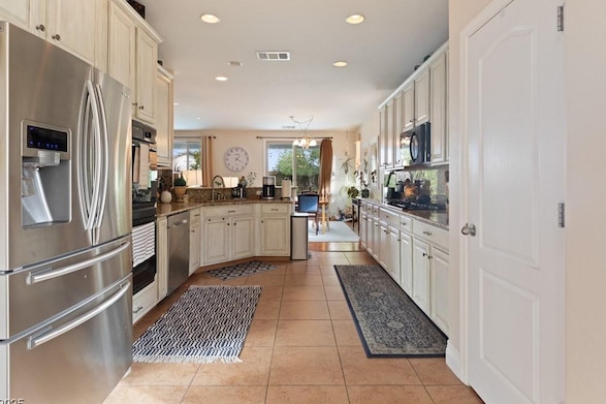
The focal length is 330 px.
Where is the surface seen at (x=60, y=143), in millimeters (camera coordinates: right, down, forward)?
(-997, -242, 1337)

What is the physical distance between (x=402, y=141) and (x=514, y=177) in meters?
2.82

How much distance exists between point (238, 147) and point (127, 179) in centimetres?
784

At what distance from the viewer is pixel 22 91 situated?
1.18 metres

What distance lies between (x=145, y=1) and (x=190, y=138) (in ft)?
23.5

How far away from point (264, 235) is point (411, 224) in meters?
2.46

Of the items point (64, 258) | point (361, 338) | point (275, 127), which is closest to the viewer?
point (64, 258)

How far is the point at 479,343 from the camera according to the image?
1794 millimetres

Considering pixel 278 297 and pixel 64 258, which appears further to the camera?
pixel 278 297

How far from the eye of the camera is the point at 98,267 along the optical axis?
5.25 ft

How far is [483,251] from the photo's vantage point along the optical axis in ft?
5.75

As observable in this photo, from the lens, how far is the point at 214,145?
9.48 m

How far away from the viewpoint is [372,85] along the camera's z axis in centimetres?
515

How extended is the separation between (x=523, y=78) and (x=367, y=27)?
2.15 metres

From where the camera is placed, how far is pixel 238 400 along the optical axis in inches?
69.2

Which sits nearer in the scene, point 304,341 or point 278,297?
point 304,341

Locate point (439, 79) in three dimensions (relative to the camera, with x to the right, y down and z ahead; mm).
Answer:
(1295, -1171, 3164)

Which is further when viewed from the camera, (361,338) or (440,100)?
(440,100)

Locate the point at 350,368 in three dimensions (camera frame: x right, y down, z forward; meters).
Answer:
(0.29, 1.02, 2.07)

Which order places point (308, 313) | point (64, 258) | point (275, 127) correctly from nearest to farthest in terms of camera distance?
point (64, 258), point (308, 313), point (275, 127)

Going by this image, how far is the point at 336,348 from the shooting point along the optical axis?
231 cm

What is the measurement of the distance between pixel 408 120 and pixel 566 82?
9.80 feet

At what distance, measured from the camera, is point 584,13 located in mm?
1049
